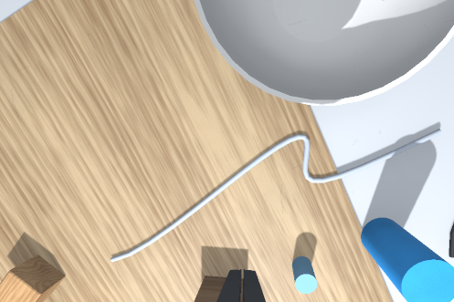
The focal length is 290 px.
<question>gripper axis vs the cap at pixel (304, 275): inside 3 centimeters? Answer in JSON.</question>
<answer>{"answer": false}</answer>
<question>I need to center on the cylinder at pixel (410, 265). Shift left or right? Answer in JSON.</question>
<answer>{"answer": "right"}</answer>
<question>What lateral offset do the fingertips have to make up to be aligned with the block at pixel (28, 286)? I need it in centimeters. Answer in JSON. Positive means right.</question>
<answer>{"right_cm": -18.2}</answer>
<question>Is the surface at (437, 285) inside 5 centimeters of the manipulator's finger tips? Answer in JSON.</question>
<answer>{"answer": false}</answer>
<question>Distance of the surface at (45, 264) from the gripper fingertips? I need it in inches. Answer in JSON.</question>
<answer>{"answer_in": 9.1}</answer>
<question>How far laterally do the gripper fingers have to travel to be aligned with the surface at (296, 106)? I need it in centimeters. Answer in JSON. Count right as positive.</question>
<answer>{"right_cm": 3.8}</answer>
